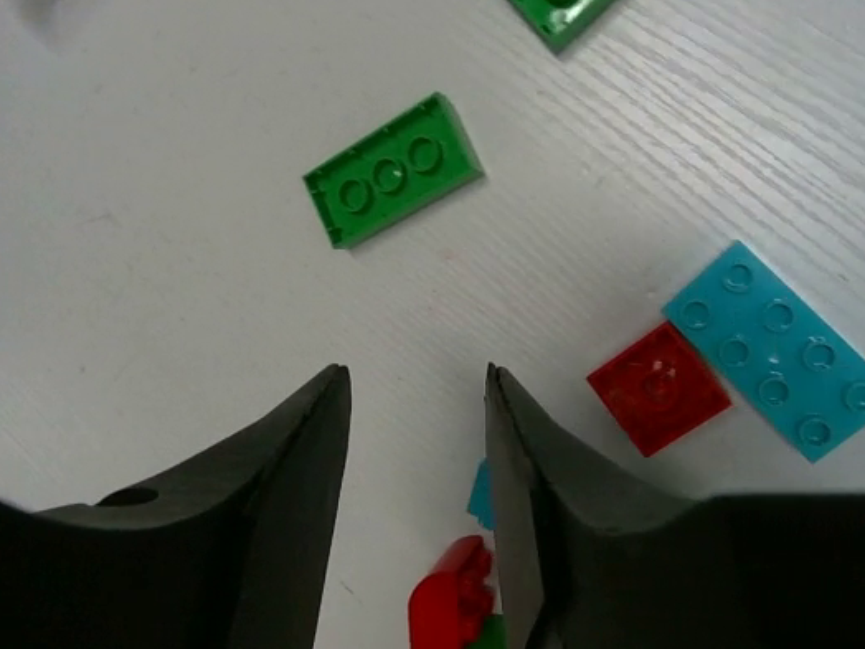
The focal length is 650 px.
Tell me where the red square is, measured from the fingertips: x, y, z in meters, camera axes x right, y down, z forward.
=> (0.074, 0.009, 0.054)
